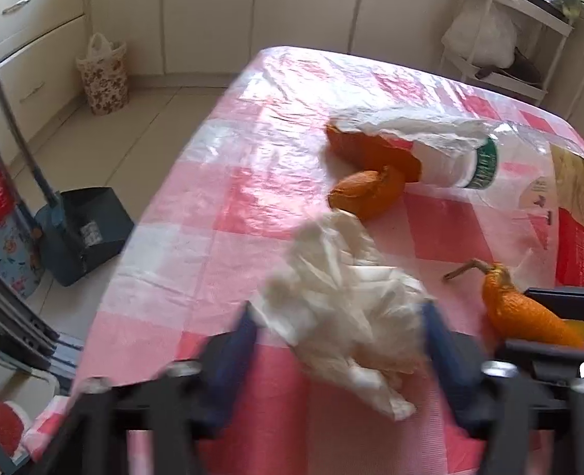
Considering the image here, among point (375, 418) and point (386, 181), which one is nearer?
point (375, 418)

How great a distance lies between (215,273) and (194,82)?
1.244 m

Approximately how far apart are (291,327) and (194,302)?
0.214 feet

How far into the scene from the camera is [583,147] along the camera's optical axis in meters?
0.300

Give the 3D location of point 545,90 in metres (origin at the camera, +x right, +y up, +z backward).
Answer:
(0.861, 0.513, -0.753)

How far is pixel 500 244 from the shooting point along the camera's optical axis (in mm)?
175

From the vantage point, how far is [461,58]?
773 millimetres

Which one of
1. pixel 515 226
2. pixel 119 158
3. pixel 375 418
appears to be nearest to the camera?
pixel 375 418

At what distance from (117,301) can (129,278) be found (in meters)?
0.014

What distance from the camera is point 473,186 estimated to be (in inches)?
7.11

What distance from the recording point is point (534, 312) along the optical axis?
0.114 m

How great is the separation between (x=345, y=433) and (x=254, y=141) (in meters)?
0.190

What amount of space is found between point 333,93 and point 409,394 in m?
0.268

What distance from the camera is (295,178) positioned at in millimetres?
197

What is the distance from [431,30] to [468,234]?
3.450 feet

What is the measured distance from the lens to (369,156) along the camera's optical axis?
193 mm

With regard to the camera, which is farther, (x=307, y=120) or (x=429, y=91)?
(x=429, y=91)

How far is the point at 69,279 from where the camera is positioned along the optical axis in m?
0.590

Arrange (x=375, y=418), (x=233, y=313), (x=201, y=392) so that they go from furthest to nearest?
(x=233, y=313), (x=375, y=418), (x=201, y=392)

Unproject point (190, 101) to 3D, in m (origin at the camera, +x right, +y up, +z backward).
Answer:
(-0.408, 0.512, -1.109)

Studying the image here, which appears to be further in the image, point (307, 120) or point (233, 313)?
point (307, 120)

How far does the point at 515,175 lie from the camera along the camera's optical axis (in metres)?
0.168

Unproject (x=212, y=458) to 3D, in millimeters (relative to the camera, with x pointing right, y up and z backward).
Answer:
(-32, -80, -93)
